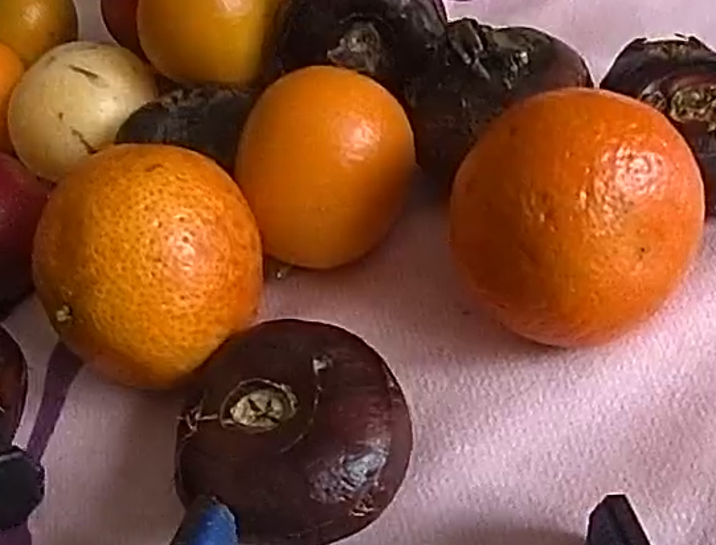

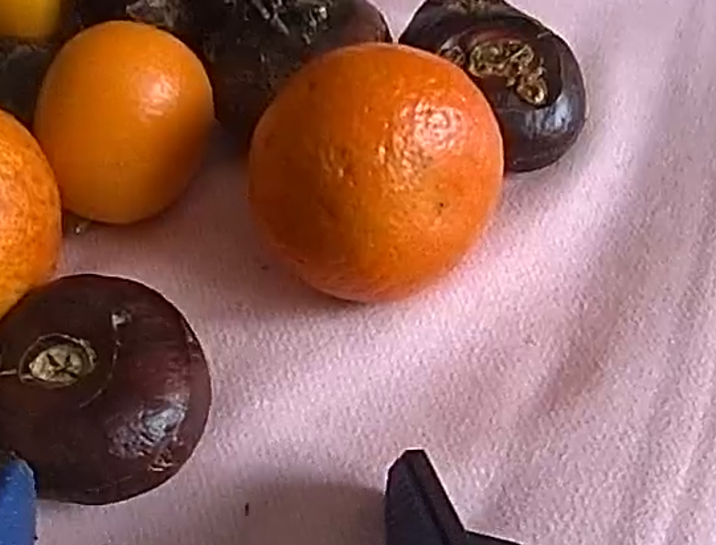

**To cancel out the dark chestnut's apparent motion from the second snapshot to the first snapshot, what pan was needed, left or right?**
right

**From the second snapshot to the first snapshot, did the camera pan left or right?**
left

